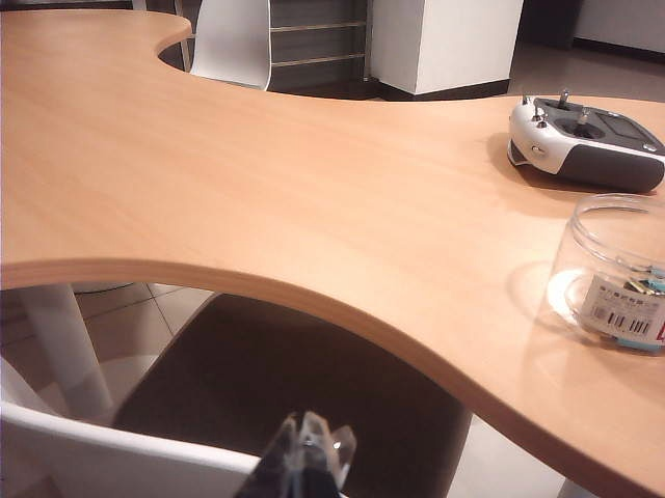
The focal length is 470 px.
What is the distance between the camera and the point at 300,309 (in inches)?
14.62

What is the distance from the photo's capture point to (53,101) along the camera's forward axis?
755 mm

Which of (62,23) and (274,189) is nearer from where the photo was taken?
(274,189)

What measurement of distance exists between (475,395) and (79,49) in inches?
47.42

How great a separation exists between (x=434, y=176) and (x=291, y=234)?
0.198 m

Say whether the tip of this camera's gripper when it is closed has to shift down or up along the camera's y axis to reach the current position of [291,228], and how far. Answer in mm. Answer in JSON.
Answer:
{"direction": "up", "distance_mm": 58}

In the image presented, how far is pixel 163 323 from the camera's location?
1.485 m

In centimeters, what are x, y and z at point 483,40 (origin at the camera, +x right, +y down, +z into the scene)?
(106.4, -156.7, 354.3)

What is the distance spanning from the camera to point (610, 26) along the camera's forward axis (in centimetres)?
511.9

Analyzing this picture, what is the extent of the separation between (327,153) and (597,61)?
523.9cm

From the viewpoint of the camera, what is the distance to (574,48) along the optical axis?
17.922ft

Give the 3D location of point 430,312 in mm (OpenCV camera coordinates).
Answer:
(64, 45, 336)

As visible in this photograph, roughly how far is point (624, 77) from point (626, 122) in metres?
4.503

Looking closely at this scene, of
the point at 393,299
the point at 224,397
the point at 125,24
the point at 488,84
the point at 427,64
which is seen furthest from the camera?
the point at 488,84

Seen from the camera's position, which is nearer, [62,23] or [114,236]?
[114,236]

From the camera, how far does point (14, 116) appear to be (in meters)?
0.693

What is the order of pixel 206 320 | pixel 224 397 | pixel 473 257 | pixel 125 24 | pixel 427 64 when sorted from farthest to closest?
pixel 427 64, pixel 125 24, pixel 206 320, pixel 224 397, pixel 473 257

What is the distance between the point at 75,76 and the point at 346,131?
584mm

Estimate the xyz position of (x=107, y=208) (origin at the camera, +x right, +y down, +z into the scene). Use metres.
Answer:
(-0.228, -0.041, 0.462)

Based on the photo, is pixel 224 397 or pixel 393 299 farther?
pixel 224 397

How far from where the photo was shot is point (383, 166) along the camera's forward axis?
1.827 ft

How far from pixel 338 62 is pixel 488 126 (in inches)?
125.43

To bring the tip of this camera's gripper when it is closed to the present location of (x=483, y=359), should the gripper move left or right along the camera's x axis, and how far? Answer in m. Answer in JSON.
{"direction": "right", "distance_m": 0.100}

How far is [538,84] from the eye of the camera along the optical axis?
4009 millimetres

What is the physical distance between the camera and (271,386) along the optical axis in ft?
2.117

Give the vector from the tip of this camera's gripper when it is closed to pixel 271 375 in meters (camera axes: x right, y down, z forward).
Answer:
(-0.088, 0.137, 0.566)

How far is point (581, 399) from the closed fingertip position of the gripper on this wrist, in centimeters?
23.8
